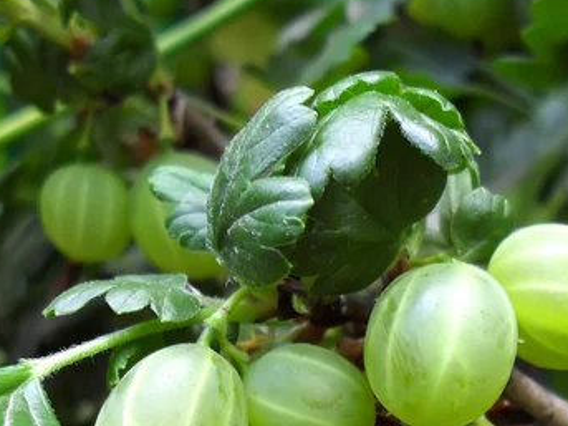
Operator: Longest side of the thin stem located at [105, 343] — how long? Reply in plain English.
Robot: Estimated 0.021 metres.
Operator: the thin stem located at [105, 343] how wide
Reply in plain English.
Robot: That'd be about 0.002 metres.
Operator: What is the depth value of the gooseberry cluster located at [338, 413]? Reply in plain English.
Robot: Depth: 0.161 metres.
Operator: Length of the straight line joining the thin stem located at [105, 343] and the gooseberry cluster located at [338, 413]? Reply in plain English.
Robot: About 0.028 metres apart.
